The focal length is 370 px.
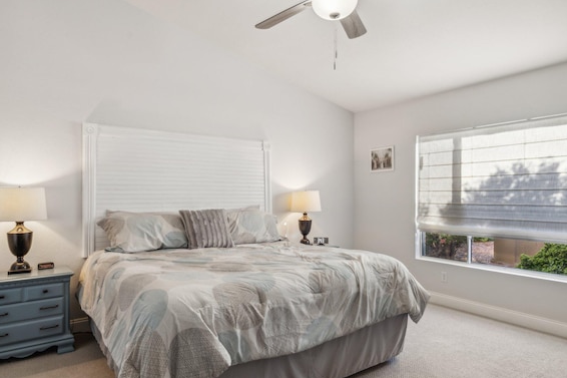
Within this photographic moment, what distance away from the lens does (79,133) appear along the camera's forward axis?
3289 mm

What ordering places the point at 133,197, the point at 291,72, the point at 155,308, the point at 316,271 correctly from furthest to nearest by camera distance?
1. the point at 291,72
2. the point at 133,197
3. the point at 316,271
4. the point at 155,308

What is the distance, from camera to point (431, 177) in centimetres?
429

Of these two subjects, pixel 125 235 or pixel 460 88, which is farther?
pixel 460 88

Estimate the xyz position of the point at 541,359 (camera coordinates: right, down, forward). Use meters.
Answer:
(1.92, 1.27, 2.71)

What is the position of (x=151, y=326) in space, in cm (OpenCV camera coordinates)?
(-57, 59, 156)

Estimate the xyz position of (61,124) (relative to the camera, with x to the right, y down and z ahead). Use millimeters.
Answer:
(-1948, -561, 3210)

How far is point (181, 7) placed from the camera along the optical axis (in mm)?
3478

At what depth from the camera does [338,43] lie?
3.61 metres

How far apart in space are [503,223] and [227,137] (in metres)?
2.98

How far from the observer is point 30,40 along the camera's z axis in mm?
3092

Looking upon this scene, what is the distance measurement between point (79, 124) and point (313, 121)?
2.75m

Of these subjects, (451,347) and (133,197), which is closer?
(451,347)

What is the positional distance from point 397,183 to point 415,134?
0.64 meters

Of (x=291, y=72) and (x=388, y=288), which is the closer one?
(x=388, y=288)

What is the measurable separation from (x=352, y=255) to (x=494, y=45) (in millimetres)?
2191

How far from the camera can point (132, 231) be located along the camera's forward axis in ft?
10.1

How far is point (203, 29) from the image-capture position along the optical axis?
3.83 m

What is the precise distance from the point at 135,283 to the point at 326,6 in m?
1.85

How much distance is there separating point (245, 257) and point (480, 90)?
9.75 feet

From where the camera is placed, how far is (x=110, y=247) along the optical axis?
3.06 m

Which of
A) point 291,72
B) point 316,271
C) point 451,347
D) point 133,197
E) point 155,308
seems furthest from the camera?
point 291,72

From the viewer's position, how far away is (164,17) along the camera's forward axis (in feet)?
12.2
